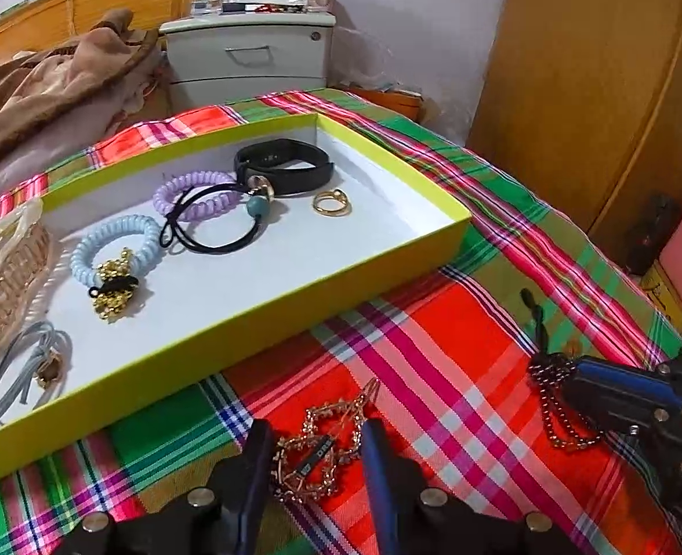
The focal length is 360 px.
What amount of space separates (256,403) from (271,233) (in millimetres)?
97

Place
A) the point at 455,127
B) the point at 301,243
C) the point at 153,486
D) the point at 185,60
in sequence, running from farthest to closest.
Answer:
the point at 455,127 → the point at 185,60 → the point at 301,243 → the point at 153,486

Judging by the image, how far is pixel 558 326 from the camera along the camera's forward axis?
180mm

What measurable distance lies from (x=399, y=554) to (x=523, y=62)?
1.27 m

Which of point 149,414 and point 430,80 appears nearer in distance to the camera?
point 149,414

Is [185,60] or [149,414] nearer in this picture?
[149,414]

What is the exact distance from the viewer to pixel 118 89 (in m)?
0.54

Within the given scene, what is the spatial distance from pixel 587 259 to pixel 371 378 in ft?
0.71

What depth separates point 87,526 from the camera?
0.05 m

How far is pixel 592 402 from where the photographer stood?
4.59 inches

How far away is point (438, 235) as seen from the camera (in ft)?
0.54

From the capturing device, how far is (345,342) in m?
0.15

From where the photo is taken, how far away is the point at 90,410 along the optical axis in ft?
0.31

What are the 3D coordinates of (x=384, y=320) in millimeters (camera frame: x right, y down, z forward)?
(20, 19, 162)

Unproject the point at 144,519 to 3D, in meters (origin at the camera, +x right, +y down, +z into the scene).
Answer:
(-0.047, 0.056, 0.061)

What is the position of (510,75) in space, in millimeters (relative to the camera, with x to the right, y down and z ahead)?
(576, -712, 980)

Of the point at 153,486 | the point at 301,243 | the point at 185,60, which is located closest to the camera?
the point at 153,486

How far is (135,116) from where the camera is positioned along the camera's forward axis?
65.3 cm

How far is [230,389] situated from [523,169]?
1125 mm

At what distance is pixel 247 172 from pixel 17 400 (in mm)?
177

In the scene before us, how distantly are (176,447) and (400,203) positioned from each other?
18.1 cm

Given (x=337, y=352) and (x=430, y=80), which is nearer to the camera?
(x=337, y=352)

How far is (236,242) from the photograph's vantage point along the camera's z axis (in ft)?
0.58
